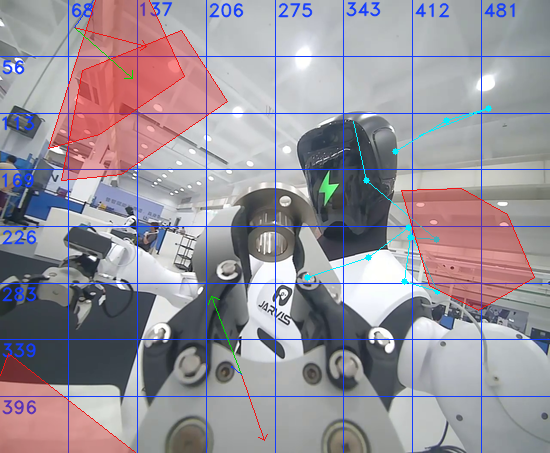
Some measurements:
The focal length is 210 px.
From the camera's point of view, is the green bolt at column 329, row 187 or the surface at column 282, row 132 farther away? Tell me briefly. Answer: the surface at column 282, row 132
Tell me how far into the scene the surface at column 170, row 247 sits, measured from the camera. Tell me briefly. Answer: About 6.29 m from the camera.
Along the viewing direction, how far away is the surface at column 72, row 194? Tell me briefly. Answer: Maybe 5.99 m.
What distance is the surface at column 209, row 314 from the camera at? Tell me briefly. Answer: I'd estimate 0.07 m.
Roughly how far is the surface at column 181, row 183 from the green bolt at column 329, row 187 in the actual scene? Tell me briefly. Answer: It's about 8.86 m.
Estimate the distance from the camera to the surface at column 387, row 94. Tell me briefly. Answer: Depth: 4.31 m.
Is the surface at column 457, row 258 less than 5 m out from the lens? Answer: no
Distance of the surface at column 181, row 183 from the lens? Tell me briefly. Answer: It's about 8.27 m away.
